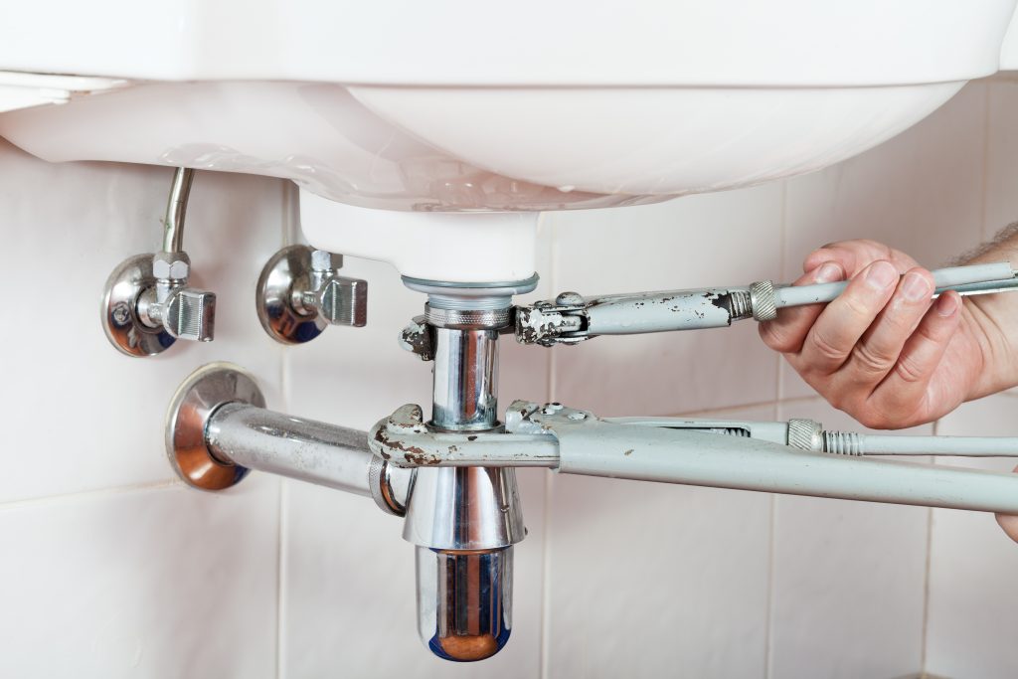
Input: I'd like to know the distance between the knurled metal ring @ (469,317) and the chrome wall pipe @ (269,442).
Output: My estimate is 0.22 m.
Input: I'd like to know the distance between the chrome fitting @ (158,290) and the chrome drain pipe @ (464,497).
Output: My estimate is 0.28 m.
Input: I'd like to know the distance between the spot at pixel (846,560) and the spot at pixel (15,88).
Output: My estimate is 1.13 m.
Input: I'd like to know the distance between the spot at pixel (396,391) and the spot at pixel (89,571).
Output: My estimate is 0.28 m.
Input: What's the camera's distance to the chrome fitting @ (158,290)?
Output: The camera is 1.24 m from the chrome fitting @ (158,290).
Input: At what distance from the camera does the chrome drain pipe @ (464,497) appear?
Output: It's 1.12 m away.
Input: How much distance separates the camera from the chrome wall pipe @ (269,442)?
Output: Its depth is about 1.25 m.
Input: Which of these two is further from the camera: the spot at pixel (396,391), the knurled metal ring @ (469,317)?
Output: The more distant is the spot at pixel (396,391).
